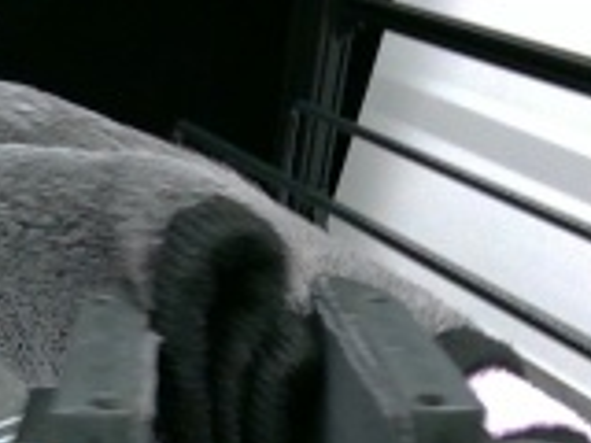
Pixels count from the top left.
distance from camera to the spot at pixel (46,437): 2.8 inches
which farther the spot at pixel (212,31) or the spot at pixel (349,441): The spot at pixel (212,31)
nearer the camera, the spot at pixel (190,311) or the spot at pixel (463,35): The spot at pixel (190,311)
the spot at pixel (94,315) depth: 3.8 inches
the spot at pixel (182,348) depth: 3.8 inches
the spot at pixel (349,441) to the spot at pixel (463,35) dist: 47.7 inches
